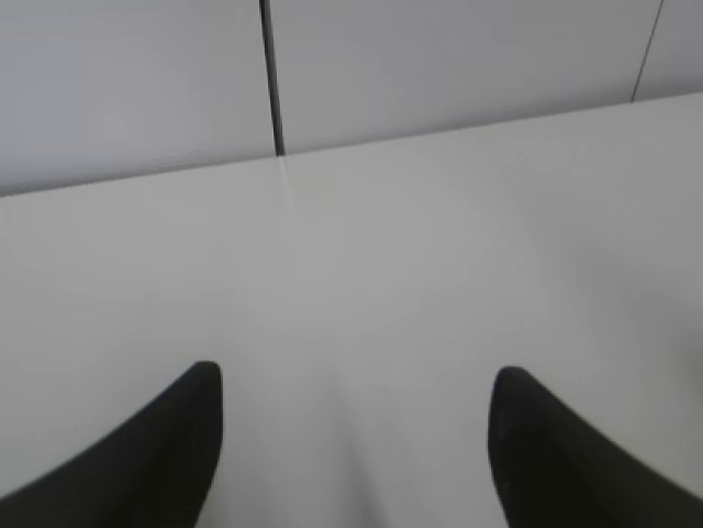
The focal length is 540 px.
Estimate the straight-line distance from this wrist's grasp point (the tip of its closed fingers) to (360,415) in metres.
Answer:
0.16

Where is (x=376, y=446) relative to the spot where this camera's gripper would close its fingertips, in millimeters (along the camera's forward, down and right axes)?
(134, 62, 9)

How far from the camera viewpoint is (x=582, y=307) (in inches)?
12.86

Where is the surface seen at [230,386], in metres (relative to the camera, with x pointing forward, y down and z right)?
(0.102, 0.026, -0.023)

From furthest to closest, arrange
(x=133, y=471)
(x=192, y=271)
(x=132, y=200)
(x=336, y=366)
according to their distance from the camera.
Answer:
(x=132, y=200), (x=192, y=271), (x=336, y=366), (x=133, y=471)

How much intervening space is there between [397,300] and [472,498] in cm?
12.7

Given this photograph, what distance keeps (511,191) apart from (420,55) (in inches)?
6.53

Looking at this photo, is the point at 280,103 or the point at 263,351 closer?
the point at 263,351

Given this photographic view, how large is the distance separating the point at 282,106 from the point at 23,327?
0.28 meters

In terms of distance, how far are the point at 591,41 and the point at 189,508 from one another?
59.3 centimetres

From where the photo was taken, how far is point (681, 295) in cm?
33.4

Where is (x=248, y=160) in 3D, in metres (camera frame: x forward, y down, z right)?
(0.516, -0.082, -0.098)

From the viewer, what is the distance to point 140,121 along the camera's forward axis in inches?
18.50

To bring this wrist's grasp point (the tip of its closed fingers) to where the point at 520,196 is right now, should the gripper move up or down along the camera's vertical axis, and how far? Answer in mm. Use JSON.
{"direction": "up", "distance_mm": 71}

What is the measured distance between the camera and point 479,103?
1.830 ft

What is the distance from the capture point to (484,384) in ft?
0.35

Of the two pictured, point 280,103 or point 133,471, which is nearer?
point 133,471

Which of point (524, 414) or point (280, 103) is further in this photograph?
point (280, 103)

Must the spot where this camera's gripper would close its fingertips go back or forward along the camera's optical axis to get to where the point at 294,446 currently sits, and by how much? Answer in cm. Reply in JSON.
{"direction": "forward", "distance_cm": 13.5}

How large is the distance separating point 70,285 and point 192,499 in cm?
31.0

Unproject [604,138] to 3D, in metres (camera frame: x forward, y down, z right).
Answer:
(0.507, -0.100, 0.236)

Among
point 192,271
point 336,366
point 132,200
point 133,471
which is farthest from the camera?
point 132,200

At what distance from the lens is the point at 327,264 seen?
0.36 meters

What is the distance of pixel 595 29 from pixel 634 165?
0.551ft

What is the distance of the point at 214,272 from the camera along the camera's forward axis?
0.36 metres

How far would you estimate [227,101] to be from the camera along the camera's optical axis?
18.90 inches

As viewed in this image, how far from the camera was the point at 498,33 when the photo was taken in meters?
0.52
